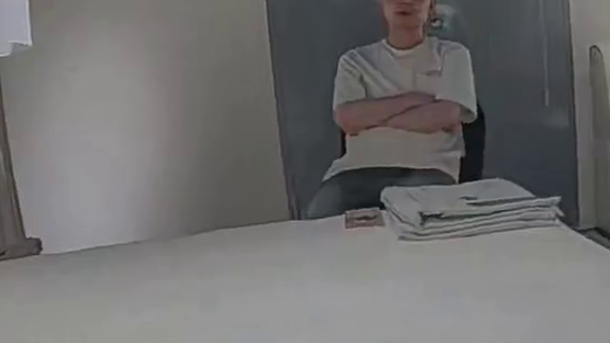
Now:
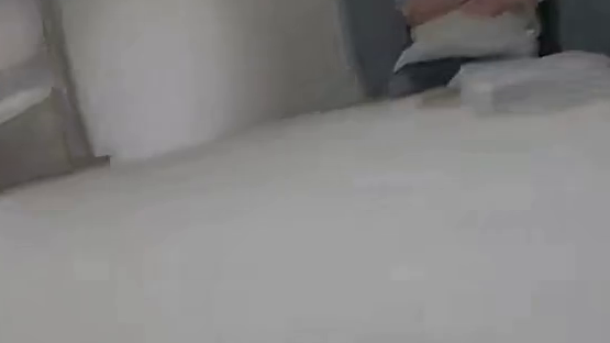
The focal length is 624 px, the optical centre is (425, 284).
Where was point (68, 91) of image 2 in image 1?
[6, 167]
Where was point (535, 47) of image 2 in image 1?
[459, 170]
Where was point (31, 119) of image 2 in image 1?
out of view
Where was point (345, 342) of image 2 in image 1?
out of view
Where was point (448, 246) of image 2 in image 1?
out of view
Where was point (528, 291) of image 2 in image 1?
out of view
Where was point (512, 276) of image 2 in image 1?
out of view
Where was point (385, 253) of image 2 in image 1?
out of view
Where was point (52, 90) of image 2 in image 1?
out of view
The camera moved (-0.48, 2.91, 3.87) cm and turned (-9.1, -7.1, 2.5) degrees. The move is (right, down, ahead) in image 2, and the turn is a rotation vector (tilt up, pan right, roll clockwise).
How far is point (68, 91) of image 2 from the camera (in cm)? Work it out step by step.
Same point in image 1: (6, 167)
Lens distortion: too large to triangulate
Depth ≈ 258.9 cm
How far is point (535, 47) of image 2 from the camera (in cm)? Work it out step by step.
Same point in image 1: (459, 170)
Lens distortion: too large to triangulate
Depth ≈ 173.5 cm
